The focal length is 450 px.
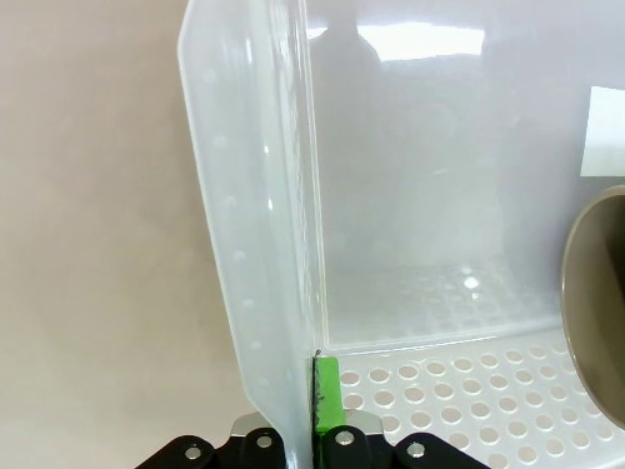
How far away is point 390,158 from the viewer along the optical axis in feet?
0.499

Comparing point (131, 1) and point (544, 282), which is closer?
point (131, 1)

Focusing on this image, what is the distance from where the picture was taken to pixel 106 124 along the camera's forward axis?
5.67 inches

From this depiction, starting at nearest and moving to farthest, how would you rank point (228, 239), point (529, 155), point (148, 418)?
1. point (228, 239)
2. point (529, 155)
3. point (148, 418)

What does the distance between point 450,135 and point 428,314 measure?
0.077 metres

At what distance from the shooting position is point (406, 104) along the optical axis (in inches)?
5.65

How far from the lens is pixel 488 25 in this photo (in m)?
0.131

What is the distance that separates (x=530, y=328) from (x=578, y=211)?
0.059 m

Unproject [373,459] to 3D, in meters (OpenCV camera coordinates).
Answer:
(0.014, 0.049, 0.089)

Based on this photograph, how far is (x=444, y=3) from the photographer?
128 millimetres

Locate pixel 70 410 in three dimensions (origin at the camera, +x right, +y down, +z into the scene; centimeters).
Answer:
(-13.3, 9.7, 21.1)

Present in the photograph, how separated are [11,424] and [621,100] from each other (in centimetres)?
35.9

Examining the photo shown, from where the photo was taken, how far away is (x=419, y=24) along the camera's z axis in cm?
13.5

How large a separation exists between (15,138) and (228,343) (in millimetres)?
123

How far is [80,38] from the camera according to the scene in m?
0.129

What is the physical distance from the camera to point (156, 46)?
0.436 ft

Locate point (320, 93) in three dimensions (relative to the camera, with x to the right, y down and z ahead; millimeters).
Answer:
(3, -46, 142)

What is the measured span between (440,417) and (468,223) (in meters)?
0.076

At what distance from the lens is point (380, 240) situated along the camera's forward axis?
167 millimetres

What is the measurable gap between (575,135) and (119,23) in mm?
166

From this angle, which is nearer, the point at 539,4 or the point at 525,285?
the point at 539,4

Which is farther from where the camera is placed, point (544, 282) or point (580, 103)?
point (544, 282)

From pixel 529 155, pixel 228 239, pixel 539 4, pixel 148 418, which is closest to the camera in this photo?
pixel 228 239
